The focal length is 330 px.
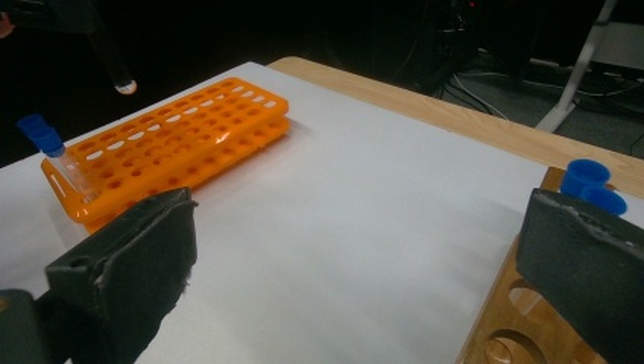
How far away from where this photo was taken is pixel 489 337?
0.14 meters

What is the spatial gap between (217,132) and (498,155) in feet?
1.00

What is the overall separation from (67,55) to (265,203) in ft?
2.86

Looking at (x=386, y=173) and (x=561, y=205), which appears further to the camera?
(x=386, y=173)

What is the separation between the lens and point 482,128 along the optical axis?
1.419 ft

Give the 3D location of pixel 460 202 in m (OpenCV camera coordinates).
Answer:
(0.132, 0.020, 0.311)

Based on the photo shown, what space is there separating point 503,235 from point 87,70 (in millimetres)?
1073

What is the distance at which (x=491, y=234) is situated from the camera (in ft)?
0.92

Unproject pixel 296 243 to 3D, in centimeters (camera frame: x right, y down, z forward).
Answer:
(-2.2, 5.5, 29.2)

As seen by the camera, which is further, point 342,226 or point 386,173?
point 386,173

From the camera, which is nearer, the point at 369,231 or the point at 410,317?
the point at 410,317

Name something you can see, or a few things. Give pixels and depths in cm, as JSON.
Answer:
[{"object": "orange rack", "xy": [173, 144], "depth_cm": 34.0}]

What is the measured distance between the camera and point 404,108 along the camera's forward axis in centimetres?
48.5

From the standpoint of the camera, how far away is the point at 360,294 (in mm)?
250

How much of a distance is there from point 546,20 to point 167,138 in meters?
1.56

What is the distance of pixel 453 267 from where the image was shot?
261 mm

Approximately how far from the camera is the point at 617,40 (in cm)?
124.5

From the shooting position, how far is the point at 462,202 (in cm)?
31.1
